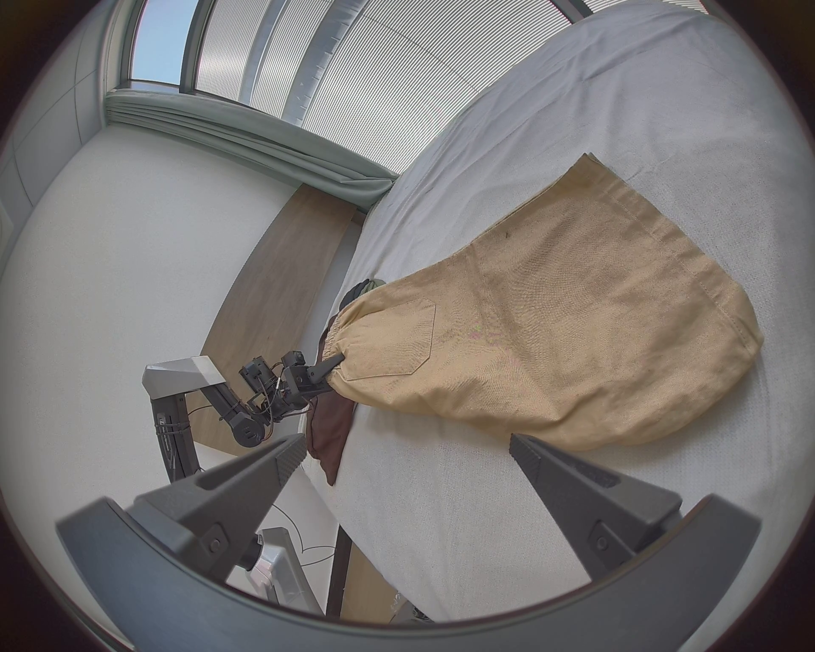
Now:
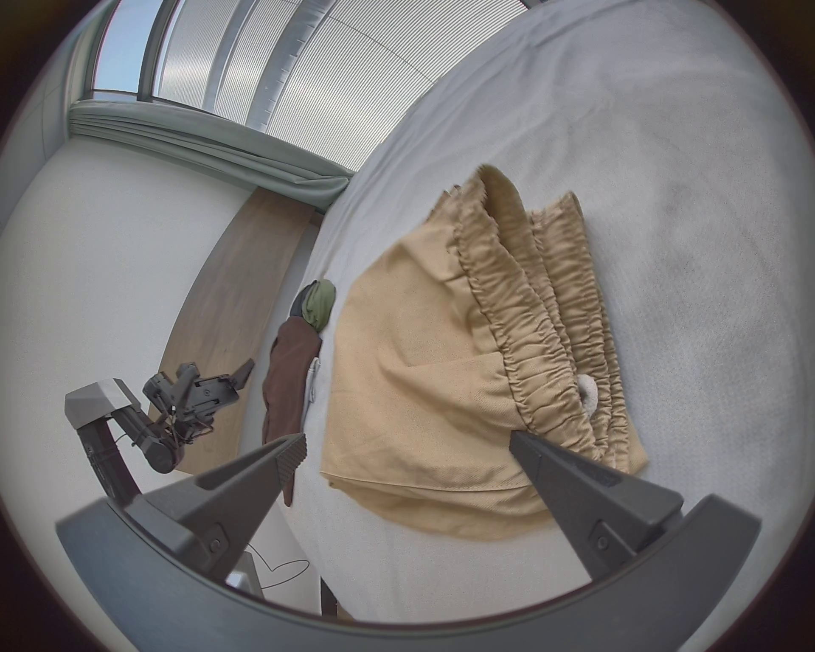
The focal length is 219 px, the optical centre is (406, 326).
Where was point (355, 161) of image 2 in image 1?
[396, 163]
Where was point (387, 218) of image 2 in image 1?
[449, 231]
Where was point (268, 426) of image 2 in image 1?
[315, 411]
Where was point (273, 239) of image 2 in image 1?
[317, 235]
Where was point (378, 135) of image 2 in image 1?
[423, 139]
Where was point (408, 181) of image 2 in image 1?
[468, 198]
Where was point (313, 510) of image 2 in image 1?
[365, 488]
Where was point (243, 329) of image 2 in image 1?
[287, 318]
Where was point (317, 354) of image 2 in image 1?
hidden
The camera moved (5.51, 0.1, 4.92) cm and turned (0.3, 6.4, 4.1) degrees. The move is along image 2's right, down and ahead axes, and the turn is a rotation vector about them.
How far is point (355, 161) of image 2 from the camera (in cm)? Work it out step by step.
Same point in image 1: (396, 163)
Lens distortion: too large to triangulate
Depth by eye ≈ 104.3 cm
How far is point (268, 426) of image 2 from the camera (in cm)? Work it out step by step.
Same point in image 1: (315, 411)
Lens distortion: too large to triangulate
Depth by eye ≈ 45.1 cm
